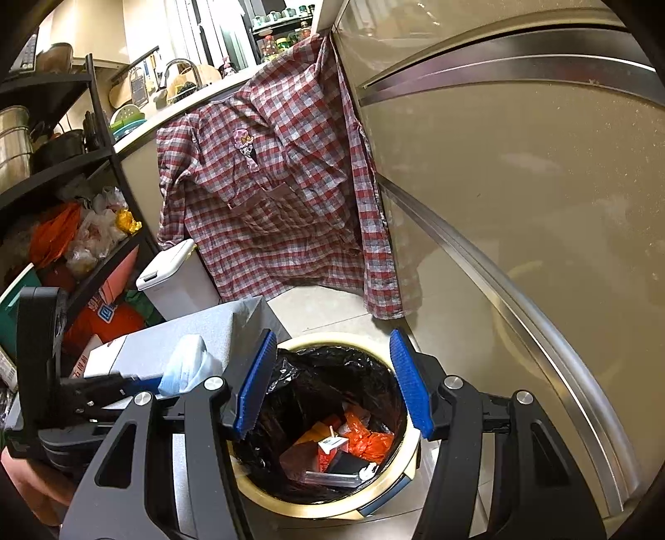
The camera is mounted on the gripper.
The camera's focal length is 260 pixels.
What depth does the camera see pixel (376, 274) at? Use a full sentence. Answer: The distance between the lens and pixel (376, 274) is 59.2 centimetres.
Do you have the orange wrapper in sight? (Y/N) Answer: Y
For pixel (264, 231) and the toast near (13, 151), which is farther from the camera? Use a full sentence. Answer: I don't see any toast in this image.
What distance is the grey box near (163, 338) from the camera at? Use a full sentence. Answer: The camera is separated from the grey box near (163, 338) by 44.3 centimetres.
